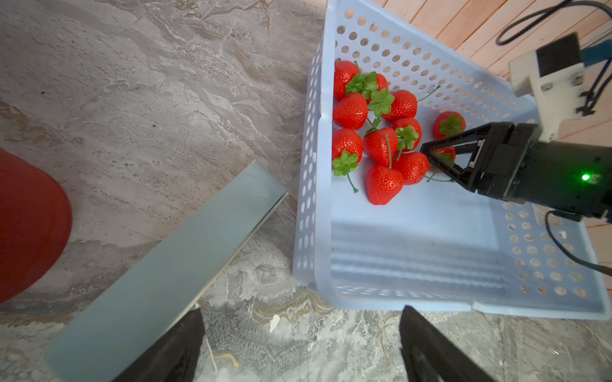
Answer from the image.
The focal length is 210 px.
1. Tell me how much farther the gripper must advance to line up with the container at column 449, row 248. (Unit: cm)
roughly 14.9 cm
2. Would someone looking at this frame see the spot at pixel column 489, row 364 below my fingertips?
yes
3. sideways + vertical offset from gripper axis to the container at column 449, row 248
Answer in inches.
right 7.4 in, down 3.5 in
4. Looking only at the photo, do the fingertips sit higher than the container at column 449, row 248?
no
